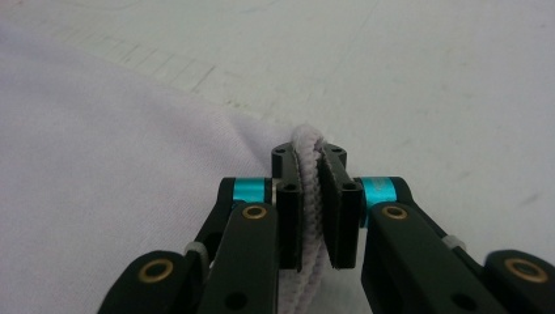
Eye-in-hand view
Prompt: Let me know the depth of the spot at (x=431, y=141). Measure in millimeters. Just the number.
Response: 129

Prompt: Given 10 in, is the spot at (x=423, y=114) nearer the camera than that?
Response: yes

